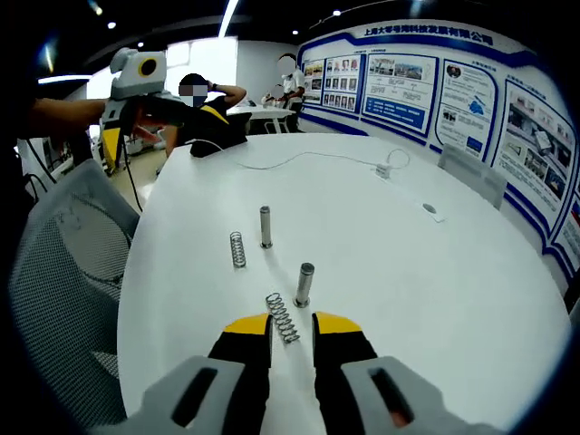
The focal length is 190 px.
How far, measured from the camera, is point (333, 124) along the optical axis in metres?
3.113

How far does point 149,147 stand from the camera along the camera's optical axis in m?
3.257

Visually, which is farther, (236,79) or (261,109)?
(236,79)

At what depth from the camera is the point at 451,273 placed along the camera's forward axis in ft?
0.714

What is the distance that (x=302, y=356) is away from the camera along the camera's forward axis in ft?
0.460

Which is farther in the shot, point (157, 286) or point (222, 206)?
point (222, 206)

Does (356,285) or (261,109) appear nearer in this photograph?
(356,285)

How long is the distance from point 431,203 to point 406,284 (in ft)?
1.031

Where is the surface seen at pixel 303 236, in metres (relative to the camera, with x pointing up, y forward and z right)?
(-0.018, 0.268, 0.014)

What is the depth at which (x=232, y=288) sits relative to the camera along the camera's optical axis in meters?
0.192

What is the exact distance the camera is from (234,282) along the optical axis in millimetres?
200

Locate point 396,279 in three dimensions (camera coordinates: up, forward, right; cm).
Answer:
(-7.1, 21.3, 13.2)

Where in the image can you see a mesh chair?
(72, 298)

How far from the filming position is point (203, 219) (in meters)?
0.284

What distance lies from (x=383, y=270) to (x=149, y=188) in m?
2.607

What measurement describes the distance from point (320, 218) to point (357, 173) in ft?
0.828

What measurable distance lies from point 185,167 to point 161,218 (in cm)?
25.6

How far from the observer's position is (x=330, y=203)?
1.136 feet
